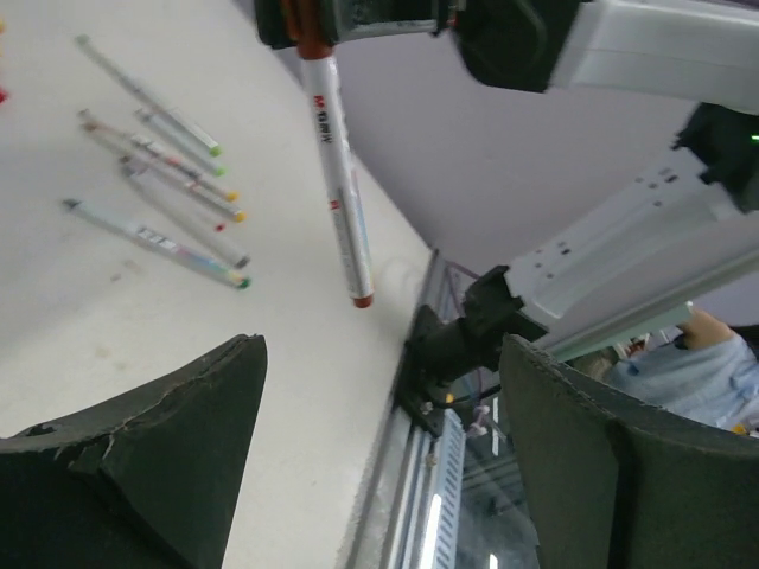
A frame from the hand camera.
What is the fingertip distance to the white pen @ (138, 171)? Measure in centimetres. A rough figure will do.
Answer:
28 centimetres
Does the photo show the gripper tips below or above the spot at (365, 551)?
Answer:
above
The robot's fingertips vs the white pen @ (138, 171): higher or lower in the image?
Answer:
lower
